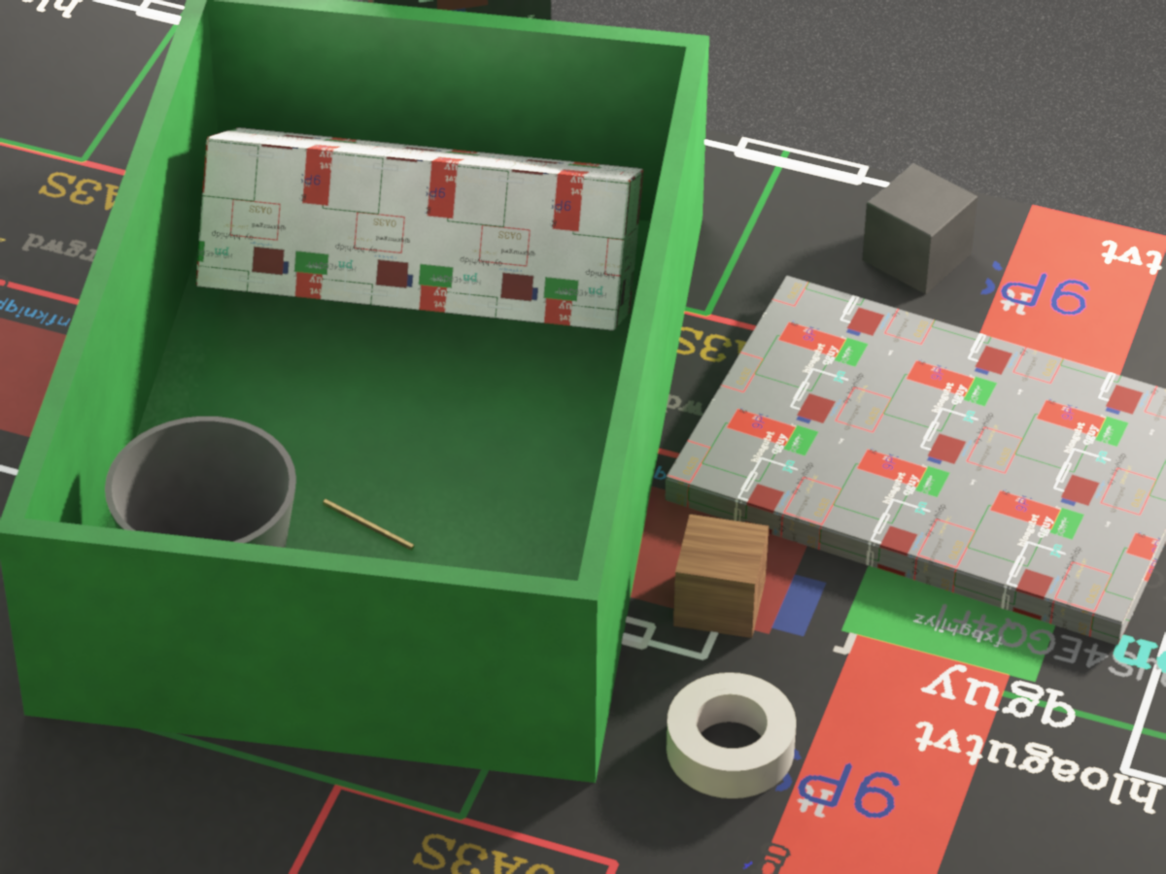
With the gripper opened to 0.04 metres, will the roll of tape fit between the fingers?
no
